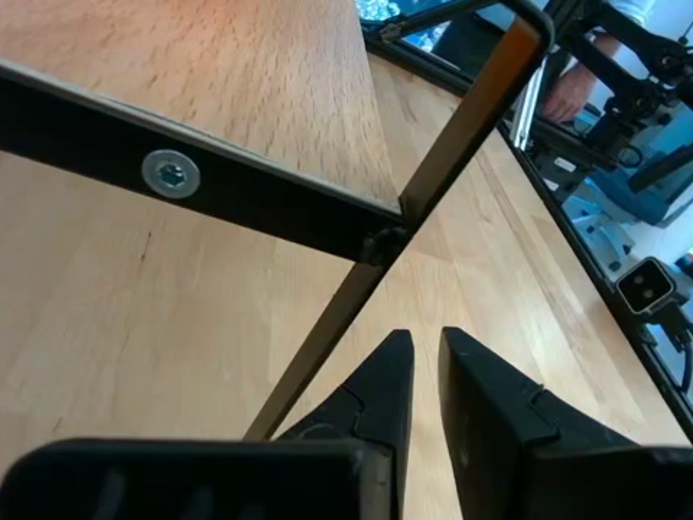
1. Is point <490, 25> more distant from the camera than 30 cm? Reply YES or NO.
YES
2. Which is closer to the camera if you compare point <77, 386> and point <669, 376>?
point <77, 386>
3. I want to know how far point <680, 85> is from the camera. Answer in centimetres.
71.4 cm
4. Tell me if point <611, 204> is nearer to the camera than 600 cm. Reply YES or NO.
YES
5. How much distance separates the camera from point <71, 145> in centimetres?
7.4 cm
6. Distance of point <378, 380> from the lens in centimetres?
7.5 cm
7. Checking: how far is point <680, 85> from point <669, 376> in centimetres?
57.0 cm
